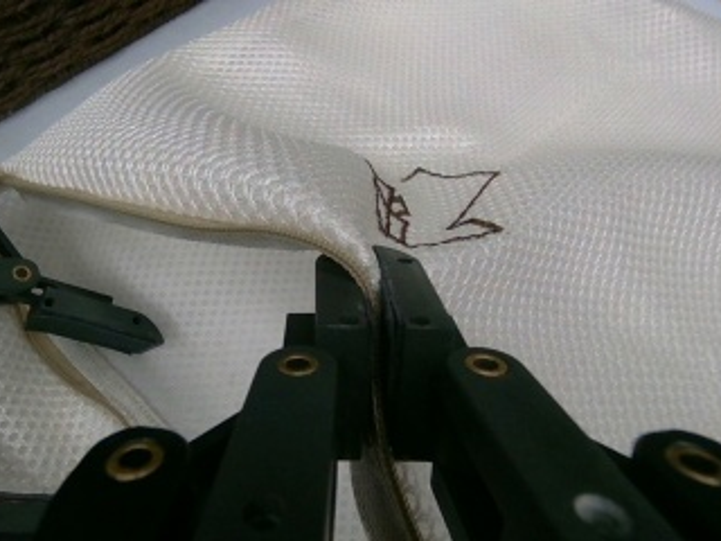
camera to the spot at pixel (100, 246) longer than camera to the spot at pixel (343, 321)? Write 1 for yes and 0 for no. 1
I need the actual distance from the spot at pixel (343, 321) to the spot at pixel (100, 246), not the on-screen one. 13.9 cm
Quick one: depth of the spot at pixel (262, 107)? 20.6 cm
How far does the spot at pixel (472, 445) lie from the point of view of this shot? 6.6 cm
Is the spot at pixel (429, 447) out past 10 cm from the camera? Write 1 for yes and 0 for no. 0
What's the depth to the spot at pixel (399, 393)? 8.1 cm
